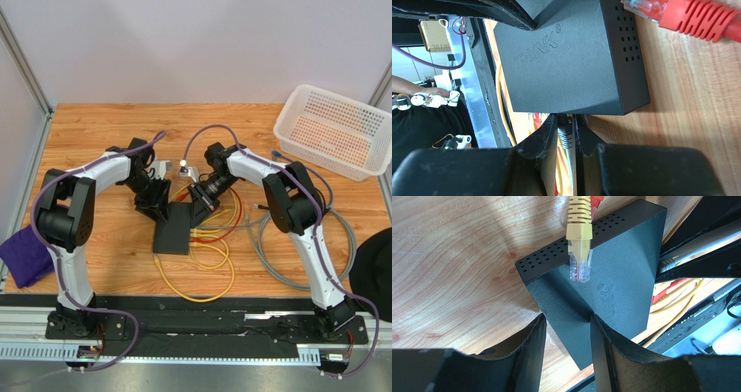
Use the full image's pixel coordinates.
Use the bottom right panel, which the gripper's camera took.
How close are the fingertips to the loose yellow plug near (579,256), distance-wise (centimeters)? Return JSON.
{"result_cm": 7.0}
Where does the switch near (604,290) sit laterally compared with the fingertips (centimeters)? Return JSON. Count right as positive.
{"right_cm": 2.8}
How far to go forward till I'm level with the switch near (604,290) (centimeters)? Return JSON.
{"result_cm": 0.8}
